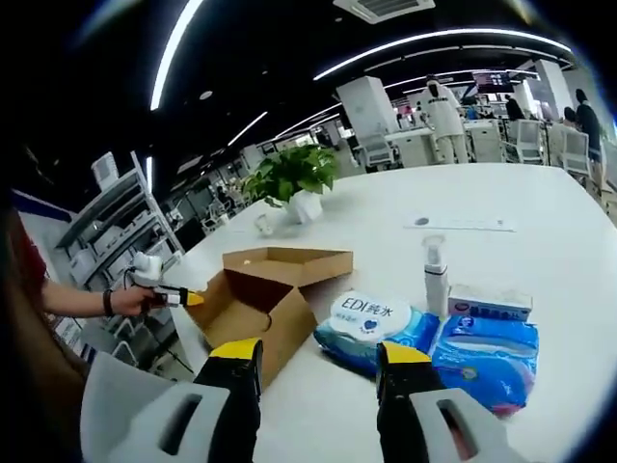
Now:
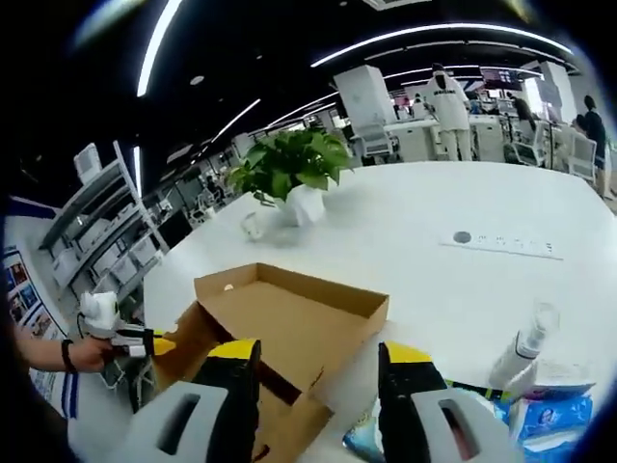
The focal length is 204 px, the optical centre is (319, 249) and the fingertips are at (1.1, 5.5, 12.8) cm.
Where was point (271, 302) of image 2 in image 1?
[278, 266]
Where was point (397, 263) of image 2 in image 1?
[369, 241]
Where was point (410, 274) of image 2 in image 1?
[377, 246]
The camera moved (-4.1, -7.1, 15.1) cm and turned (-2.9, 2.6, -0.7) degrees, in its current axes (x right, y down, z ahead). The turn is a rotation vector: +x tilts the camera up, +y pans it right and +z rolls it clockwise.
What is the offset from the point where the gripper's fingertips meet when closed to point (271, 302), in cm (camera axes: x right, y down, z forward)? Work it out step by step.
In image 1: (278, 266)
Lens distortion: small
With the camera's turn undone = (278, 266) rotated by (2.9, -2.6, 0.7) degrees = (268, 255)
Parallax in y = 255 - 302 = -47 px
Pixels from centre = 255 - 249 = 6 px
Depth = (focal length · move down - pixels from centre · move ahead) / parallax = (204 · (-7.1) - 6 · 15.1) / (-47) = (-1448.4 - 90.6) / (-47) = -1539 / (-47) = 32.7 cm
Right of the camera ≈ -8.1 cm
Down from the camera ≈ 8.9 cm
From the fingertips = (right, down, depth) - fingertips = (-8.1, 8.9, 32.7) - (1.1, 5.5, 12.8) = (-9.2, 3.4, 19.9) cm
Between the fingers? no
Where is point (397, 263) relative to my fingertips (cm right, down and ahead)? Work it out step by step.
In image 1: (369, 241)
Lens distortion: too large to triangulate
Estimated depth ≈ 35.6 cm
Right of the camera ≈ 14.4 cm
Down from the camera ≈ 2.7 cm
From the fingertips = (right, down, depth) - fingertips = (14.4, 2.7, 35.6) - (1.1, 5.5, 12.8) = (13.3, -2.8, 22.8) cm
Between the fingers? no
